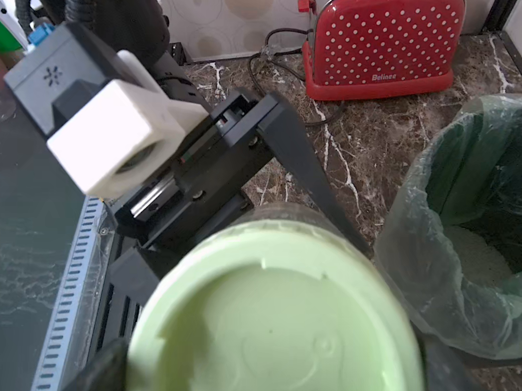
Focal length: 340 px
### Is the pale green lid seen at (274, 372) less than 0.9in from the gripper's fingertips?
yep

